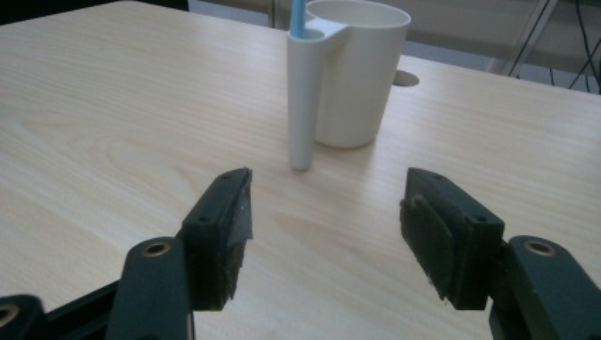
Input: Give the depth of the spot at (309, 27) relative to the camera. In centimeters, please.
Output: 18.1 cm or so.
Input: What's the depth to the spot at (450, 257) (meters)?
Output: 0.074 m from the camera.
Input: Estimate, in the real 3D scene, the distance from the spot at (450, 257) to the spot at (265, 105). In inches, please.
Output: My estimate is 10.2 in.
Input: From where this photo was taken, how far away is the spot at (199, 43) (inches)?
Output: About 16.9 in from the camera.
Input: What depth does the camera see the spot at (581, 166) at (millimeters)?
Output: That's 257 mm.
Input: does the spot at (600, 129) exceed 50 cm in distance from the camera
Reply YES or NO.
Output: NO
